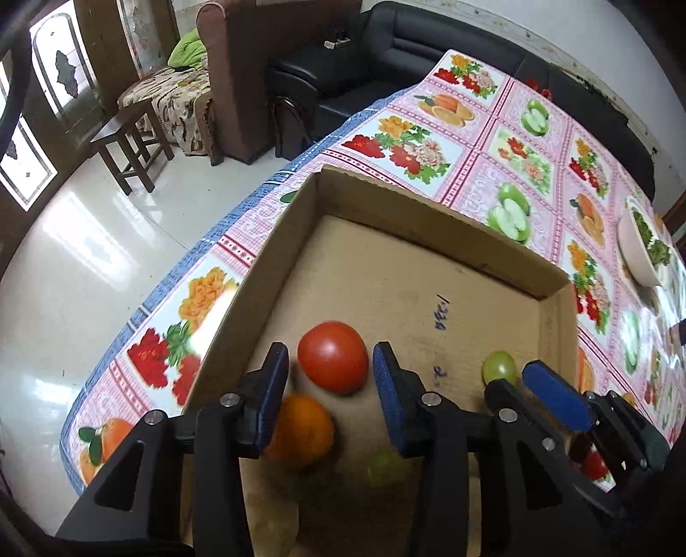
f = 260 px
Tell me how far into the scene the spot at (x=323, y=471) sits, measured from the camera. Round it. Reply in plain English.
I'd estimate 0.11 m.
What's the z-distance of the black leather sofa at pixel (x=365, y=56) from the camera? Round it. Reply in plain English.
0.97 m from the camera.
What's the 3D distance the black leather sofa at pixel (x=365, y=56) to the shallow cardboard box at pixel (x=434, y=239)? Round it. Reply in plain English.
My estimate is 1.38 m.
What's the camera depth reading for the shallow cardboard box at pixel (x=434, y=239)? Round it. Reply in plain English.
Roughly 0.17 m.
I need the actual distance from the spot at (x=443, y=285) to the spot at (x=204, y=160), not the on-screen one. Round it. Reply in plain English.
They're about 1.61 m apart.
